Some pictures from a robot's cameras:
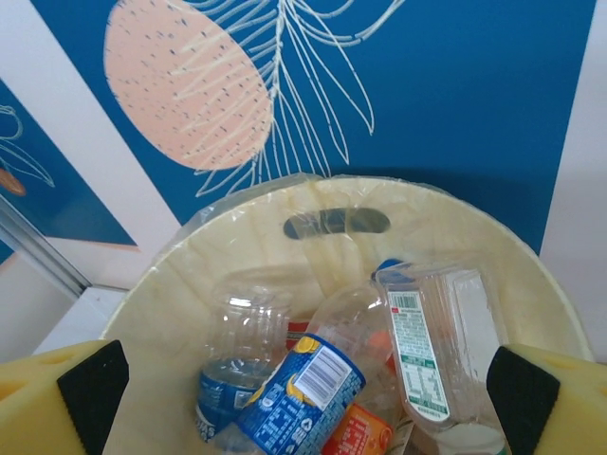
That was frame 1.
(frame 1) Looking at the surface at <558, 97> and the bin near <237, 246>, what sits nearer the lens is the surface at <558, 97>.
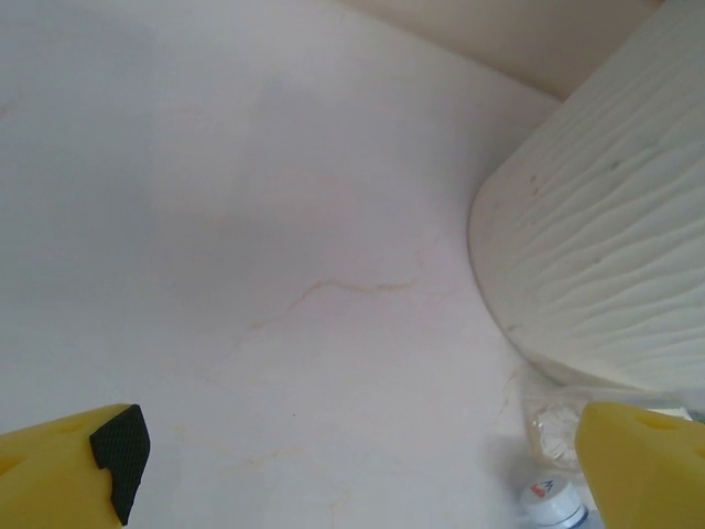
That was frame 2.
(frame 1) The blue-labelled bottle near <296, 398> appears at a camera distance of 23 centimeters.
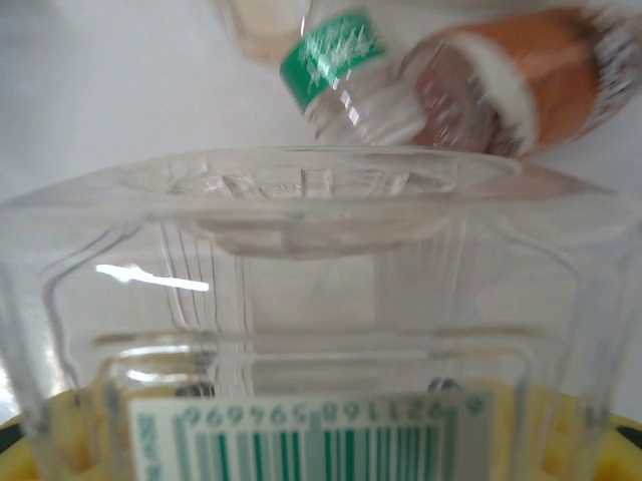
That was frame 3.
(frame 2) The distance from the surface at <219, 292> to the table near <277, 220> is 6 centimeters.
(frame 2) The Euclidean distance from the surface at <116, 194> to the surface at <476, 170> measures 29 centimeters.
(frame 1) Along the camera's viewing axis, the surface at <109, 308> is 69 centimeters out.
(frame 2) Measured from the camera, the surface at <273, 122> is 32 centimeters away.
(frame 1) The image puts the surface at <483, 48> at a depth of 23 centimeters.
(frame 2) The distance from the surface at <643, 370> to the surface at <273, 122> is 30 centimeters.
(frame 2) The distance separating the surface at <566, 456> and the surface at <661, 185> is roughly 20 centimeters.
